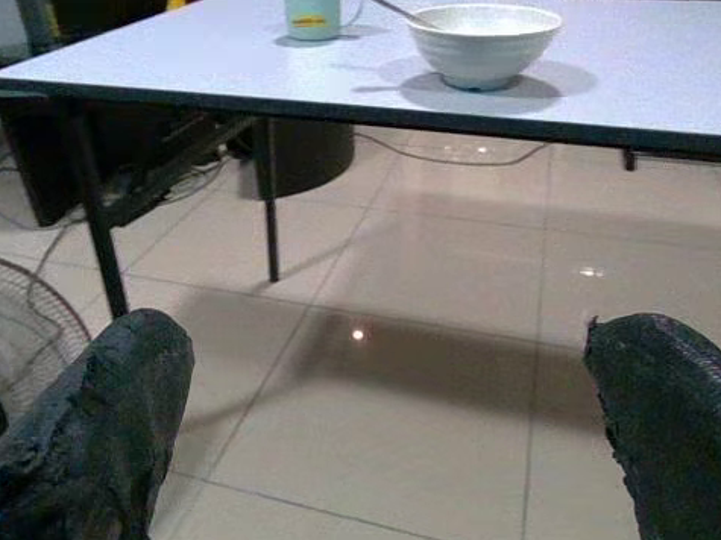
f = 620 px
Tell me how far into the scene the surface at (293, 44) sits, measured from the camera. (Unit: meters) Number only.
0.787

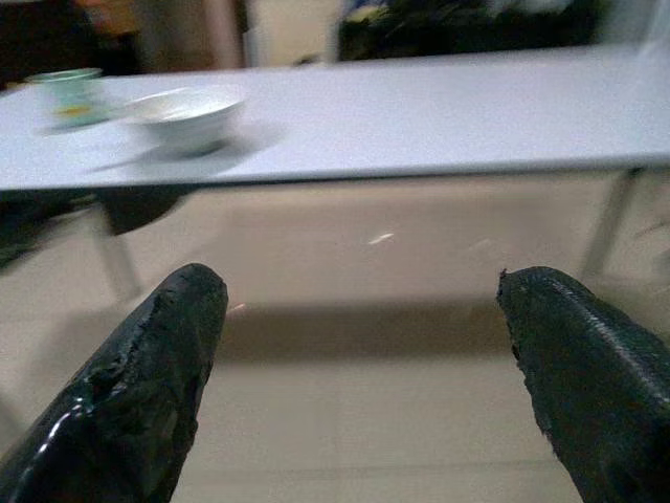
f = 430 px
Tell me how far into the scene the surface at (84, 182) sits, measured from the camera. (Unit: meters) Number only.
0.502

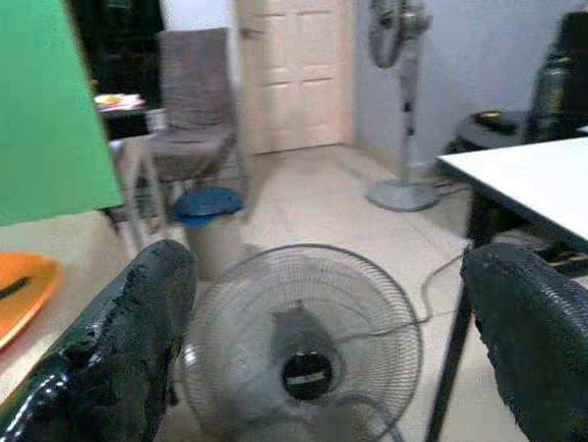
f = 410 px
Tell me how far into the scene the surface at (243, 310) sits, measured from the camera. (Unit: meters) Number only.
0.745

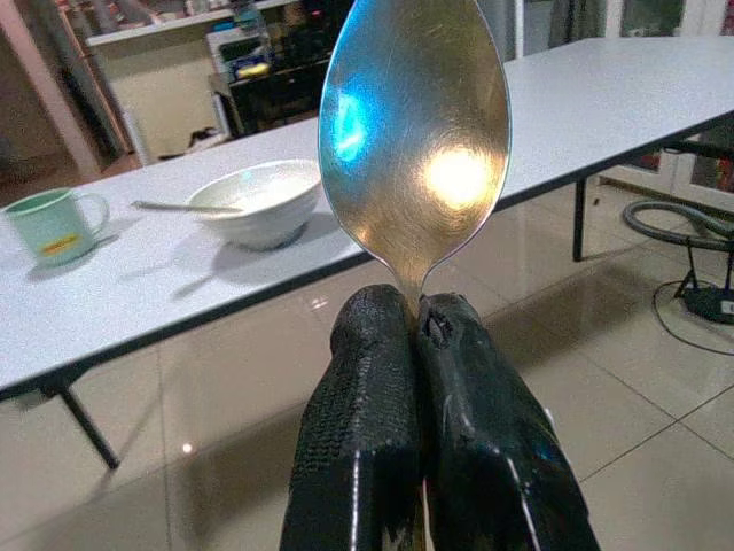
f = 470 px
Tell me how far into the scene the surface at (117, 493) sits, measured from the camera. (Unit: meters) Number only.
1.051

